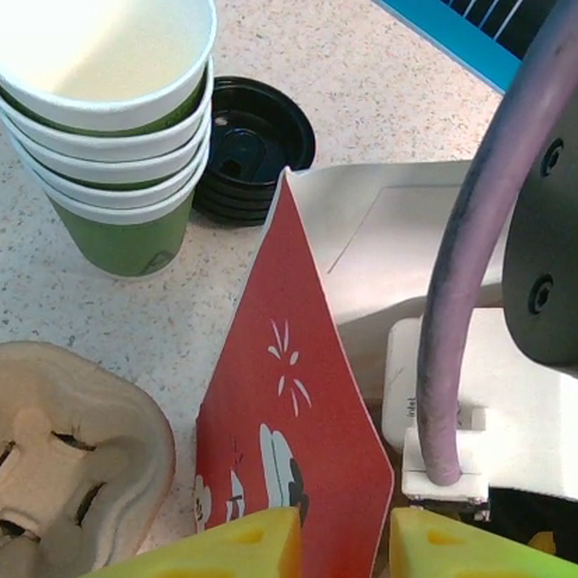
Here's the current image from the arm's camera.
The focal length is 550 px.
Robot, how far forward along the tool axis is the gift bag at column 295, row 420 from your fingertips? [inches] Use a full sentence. The approach depth from the fingertips to the gift bag at column 295, row 420 is about 1.1 in.
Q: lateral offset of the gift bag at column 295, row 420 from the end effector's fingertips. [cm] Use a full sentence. Seen from the wrist camera, the gift bag at column 295, row 420 is offset from the fingertips by 1.1 cm to the left.
